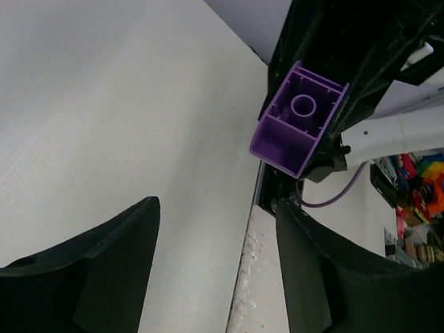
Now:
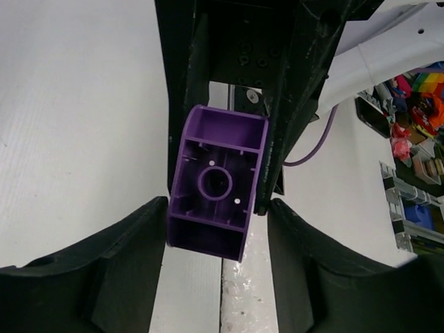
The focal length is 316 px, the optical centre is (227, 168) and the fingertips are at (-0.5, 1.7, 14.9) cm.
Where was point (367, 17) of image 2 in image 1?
[417, 83]
